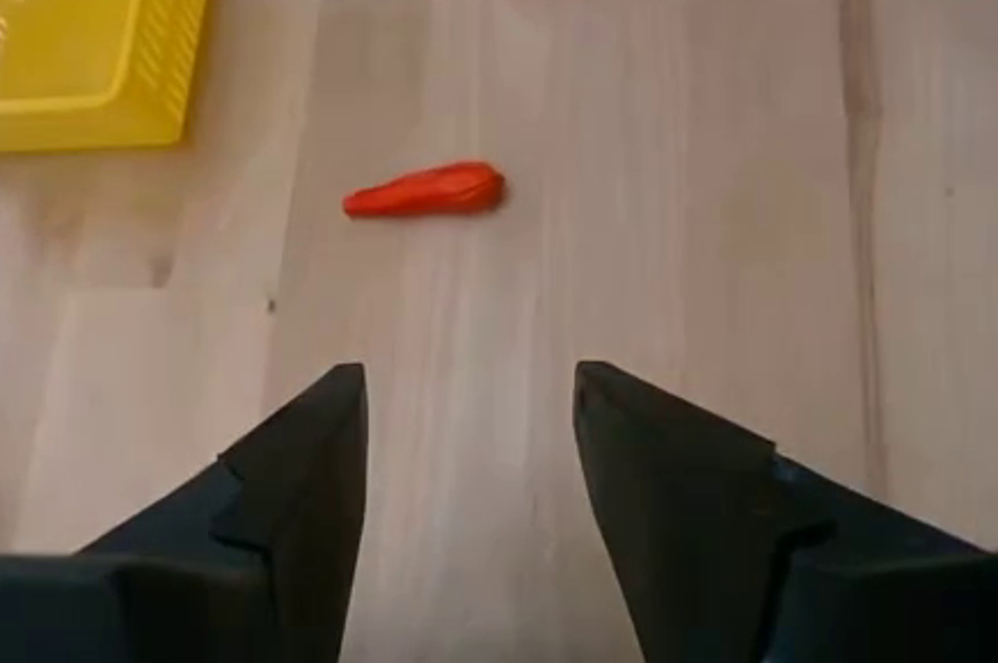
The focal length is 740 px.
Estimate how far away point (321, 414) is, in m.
0.085
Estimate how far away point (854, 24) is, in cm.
24.4
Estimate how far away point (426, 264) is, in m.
0.259
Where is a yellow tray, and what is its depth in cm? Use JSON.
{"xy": [17, 19], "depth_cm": 34.8}
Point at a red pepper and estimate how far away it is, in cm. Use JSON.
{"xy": [461, 188], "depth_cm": 25.3}
